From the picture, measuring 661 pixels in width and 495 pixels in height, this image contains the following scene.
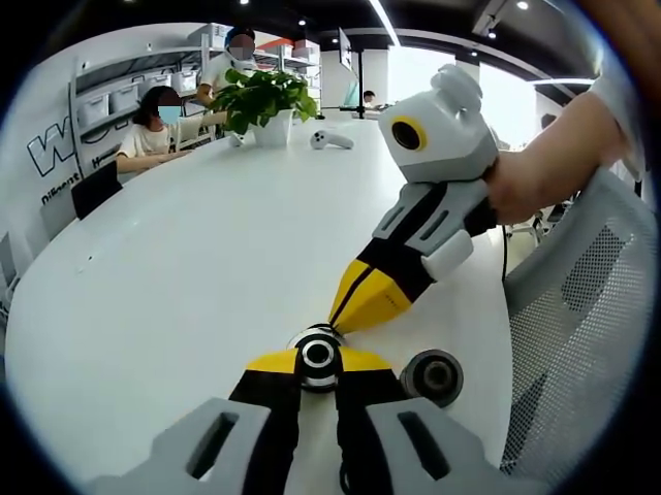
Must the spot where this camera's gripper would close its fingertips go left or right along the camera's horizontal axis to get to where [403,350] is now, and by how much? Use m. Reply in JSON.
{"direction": "right", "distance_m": 0.052}

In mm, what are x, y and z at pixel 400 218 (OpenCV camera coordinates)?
(54, -25, 156)

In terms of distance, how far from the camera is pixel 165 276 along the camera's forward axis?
19.8 centimetres

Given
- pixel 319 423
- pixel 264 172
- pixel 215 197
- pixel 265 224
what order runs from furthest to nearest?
pixel 264 172
pixel 215 197
pixel 265 224
pixel 319 423

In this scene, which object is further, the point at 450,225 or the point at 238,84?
the point at 238,84

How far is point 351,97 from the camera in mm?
1569

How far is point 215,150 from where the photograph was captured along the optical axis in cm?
75.5

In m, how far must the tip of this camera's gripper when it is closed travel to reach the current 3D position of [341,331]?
0.02

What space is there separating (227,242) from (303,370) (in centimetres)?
18.6

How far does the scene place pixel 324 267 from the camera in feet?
0.69

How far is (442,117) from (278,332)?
0.18 meters

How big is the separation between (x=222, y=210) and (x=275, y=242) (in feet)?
0.44

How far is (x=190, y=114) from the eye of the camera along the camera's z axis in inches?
75.10

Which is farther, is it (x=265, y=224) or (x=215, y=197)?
(x=215, y=197)

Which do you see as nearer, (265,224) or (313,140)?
(265,224)

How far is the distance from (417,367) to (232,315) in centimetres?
14.6

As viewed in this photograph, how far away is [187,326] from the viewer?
153mm

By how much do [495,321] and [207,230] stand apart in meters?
0.35

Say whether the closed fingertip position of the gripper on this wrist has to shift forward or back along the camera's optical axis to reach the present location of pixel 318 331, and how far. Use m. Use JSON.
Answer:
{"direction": "forward", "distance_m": 0.022}

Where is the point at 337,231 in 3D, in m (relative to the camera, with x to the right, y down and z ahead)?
(0.012, -0.023, 0.259)

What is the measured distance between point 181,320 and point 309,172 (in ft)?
1.20

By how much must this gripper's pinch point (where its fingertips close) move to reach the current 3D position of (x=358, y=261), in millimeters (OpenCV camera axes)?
(19, -51, 38)

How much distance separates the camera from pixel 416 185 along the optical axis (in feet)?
0.54

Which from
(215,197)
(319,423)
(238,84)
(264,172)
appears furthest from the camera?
(238,84)

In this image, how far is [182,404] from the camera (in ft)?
0.33

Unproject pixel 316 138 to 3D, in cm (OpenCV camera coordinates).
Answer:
(-3.2, -33.6, 59.1)

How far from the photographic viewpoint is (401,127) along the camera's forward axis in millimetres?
123
